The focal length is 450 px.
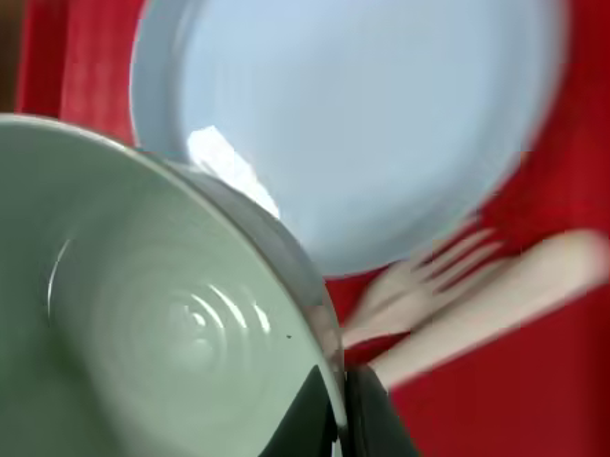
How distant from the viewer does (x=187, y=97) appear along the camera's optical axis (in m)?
0.209

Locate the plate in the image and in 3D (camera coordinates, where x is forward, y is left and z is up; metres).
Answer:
[344, 113], at (0.182, -0.017, 0.047)

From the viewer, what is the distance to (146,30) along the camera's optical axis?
202 mm

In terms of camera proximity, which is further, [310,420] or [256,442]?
[256,442]

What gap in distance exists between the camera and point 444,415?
16.5cm

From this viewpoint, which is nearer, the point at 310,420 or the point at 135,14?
the point at 310,420

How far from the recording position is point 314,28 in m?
0.188

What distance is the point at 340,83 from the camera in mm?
183

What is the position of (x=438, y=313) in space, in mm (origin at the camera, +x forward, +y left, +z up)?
(160, -49, -31)

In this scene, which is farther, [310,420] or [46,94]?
[46,94]

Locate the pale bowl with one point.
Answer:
[110,292]

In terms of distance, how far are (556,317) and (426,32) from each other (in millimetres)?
117

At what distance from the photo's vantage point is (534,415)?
0.502 ft

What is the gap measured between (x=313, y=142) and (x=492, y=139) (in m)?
0.071

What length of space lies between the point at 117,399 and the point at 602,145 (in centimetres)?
18.0

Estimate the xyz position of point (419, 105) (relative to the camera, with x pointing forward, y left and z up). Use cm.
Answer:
(17.0, -4.5, 4.8)

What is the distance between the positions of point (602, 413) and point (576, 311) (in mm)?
35

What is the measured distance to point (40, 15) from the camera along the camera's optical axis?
242 millimetres

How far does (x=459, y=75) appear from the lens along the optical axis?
164 millimetres
